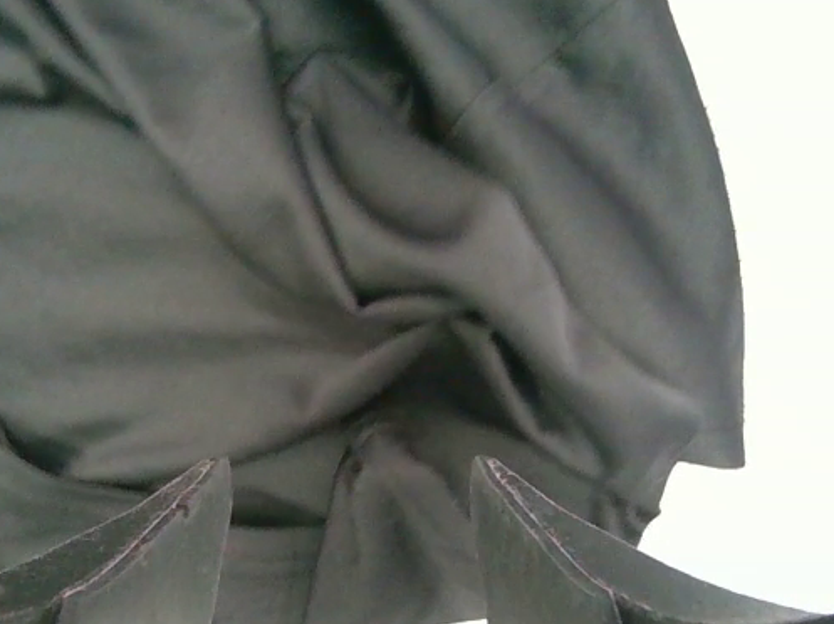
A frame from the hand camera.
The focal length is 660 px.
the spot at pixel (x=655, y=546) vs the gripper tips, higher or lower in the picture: Lower
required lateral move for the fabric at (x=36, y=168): Left
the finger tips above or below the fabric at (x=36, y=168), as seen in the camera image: Below
